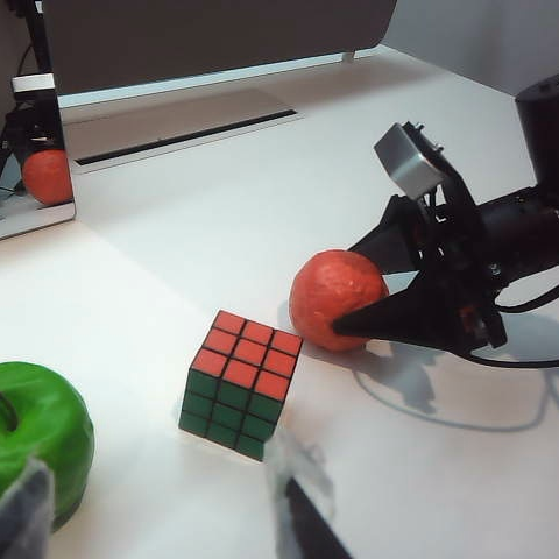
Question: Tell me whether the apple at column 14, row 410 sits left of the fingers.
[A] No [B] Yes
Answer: B

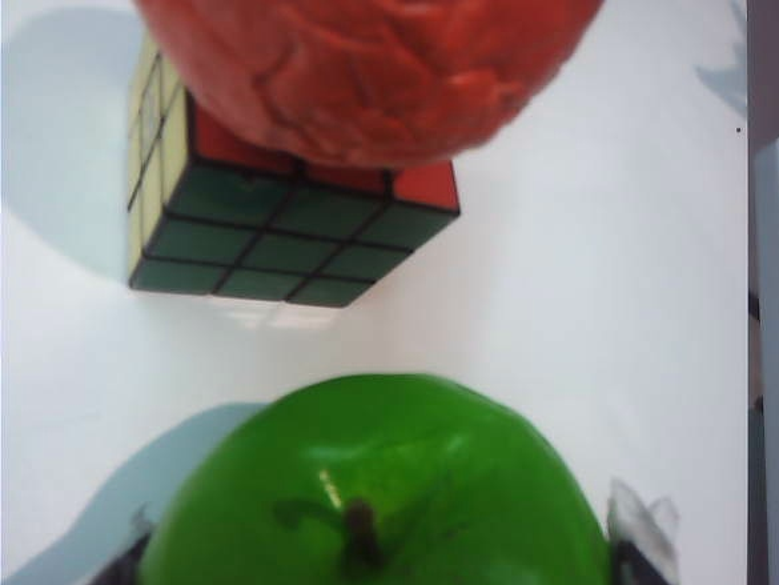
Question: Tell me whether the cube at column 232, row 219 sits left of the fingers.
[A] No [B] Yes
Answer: B

